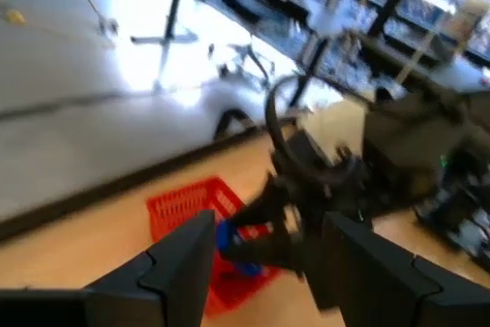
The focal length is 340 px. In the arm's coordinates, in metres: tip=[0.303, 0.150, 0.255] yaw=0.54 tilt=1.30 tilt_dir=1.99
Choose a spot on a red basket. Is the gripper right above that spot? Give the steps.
Red basket: pixel (177, 205)
Where the gripper would land: below the picture
Offset right in the picture ≈ -0.002 m
Offset up in the picture ≈ 0.220 m
Picture right, in the arm's axes = (cos(yaw), sin(yaw)) = (cos(0.54), sin(0.54)) = (0.858, 0.514)
Picture up, in the arm's axes = (-sin(yaw), cos(yaw)) = (-0.514, 0.858)
Move = offset right × picture right + offset up × picture up = -0.002 × (0.858, 0.514) + 0.220 × (-0.514, 0.858) = (-0.115, 0.188) m
New position = tip + move = (0.303, 0.150) + (-0.115, 0.188) = (0.188, 0.338) m
Length of the move = √((-0.115)² + 0.188²) = 0.220 m
Lined up (within 0.02 m)? 0.220 ≥ 0.02, so no
